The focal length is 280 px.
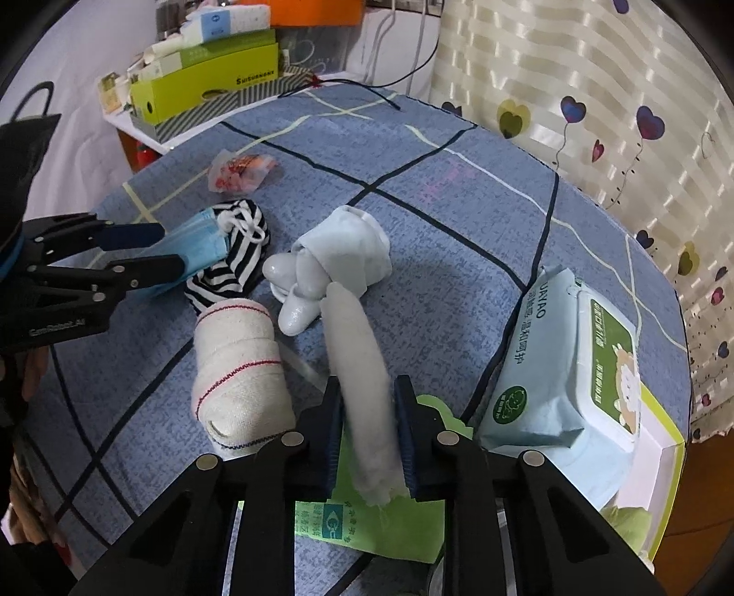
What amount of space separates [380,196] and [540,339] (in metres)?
0.18

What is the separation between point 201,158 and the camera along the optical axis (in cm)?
25.5

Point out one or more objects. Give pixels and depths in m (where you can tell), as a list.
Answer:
- yellow-green tray (661, 463)
- mask (197, 239): 0.150 m
- green packet (390, 527): 0.096 m
- long white fluffy sock (363, 367): 0.117 m

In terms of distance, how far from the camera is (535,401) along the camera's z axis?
4.73 inches

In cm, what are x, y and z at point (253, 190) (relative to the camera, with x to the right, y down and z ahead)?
(-10.3, -11.2, 22.8)

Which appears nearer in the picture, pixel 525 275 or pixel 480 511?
pixel 480 511

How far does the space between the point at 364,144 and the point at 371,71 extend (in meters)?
0.43

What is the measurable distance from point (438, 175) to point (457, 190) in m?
0.03

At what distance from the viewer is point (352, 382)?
0.370ft

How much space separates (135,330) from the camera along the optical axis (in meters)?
0.15

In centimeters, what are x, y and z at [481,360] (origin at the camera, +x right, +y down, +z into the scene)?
(7.7, 3.2, 17.5)

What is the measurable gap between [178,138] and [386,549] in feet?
1.67

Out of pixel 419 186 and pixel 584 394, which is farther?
pixel 419 186

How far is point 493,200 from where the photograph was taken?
269 mm

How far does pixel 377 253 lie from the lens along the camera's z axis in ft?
0.56

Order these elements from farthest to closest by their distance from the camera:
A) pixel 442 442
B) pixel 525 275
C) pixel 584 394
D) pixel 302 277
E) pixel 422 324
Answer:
1. pixel 525 275
2. pixel 422 324
3. pixel 302 277
4. pixel 584 394
5. pixel 442 442

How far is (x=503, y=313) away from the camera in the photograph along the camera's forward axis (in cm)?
19.4

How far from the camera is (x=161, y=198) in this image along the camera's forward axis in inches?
8.62
